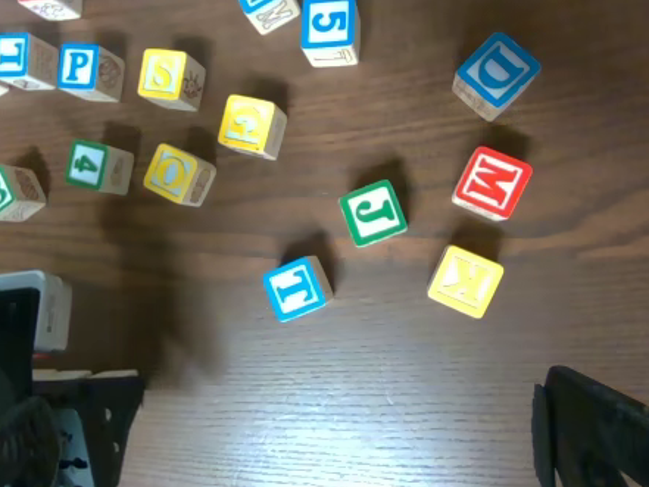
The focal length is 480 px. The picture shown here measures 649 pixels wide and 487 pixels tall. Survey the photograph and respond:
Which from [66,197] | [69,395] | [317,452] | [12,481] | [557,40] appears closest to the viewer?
[12,481]

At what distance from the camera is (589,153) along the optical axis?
0.901ft

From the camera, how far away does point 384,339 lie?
0.970ft

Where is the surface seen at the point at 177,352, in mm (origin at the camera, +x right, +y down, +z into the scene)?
(-102, 75, 322)

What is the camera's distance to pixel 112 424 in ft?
0.896

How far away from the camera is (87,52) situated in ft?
0.985

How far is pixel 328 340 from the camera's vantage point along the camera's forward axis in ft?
0.990

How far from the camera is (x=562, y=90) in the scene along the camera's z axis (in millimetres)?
277

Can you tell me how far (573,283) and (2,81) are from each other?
0.413 m

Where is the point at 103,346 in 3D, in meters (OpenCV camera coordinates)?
(-0.160, 0.075, 0.332)

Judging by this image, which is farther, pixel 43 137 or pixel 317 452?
pixel 43 137

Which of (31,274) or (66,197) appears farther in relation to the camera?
(66,197)

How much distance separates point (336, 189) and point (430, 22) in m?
0.113

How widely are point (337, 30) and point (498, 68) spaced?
8.8cm

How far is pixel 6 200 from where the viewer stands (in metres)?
0.312

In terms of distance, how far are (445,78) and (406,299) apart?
0.436ft

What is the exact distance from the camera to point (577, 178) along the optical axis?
0.905 feet

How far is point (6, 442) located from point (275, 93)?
0.269 meters

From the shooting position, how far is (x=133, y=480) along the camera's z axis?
32.8 cm

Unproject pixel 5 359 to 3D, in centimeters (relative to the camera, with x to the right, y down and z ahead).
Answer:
(-15.4, 5.6, 21.5)

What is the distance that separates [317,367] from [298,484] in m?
0.079

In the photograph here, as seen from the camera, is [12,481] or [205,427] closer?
[12,481]

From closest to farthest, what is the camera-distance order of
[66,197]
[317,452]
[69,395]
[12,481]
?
[12,481] < [69,395] < [317,452] < [66,197]
